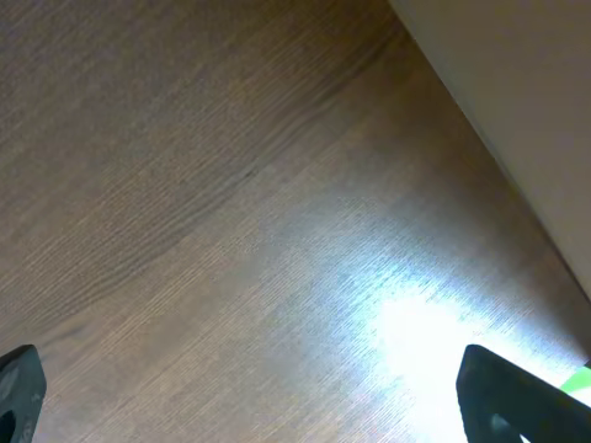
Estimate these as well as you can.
how about the spot at (x=292, y=299), is it farther than 15 cm from the camera -> yes
how far between the spot at (x=272, y=149) and the spot at (x=133, y=170)
Answer in cm. -> In the real scene, the spot at (x=272, y=149) and the spot at (x=133, y=170) are separated by 11.5 cm, point to point.
Which is at a greater distance from the camera, the spot at (x=94, y=196) or the spot at (x=345, y=170)? -> Between the spot at (x=94, y=196) and the spot at (x=345, y=170), the more distant from the lens is the spot at (x=345, y=170).
How far away from the viewer does the spot at (x=6, y=291) sit? Answer in cm. -> From the viewpoint of this photo, the spot at (x=6, y=291) is 29.5 cm away.
Find the depth of the spot at (x=133, y=170). Answer in cm. -> Measured from the camera, the spot at (x=133, y=170) is 30.9 cm away.
Depth of the spot at (x=134, y=350) from the viewer? Answer in cm. -> The scene depth at the spot at (x=134, y=350) is 32.8 cm.
Please estimate how far the spot at (x=6, y=291) lies from the spot at (x=94, y=196). Answer in cm. -> In the real scene, the spot at (x=6, y=291) and the spot at (x=94, y=196) are separated by 10.3 cm, point to point.
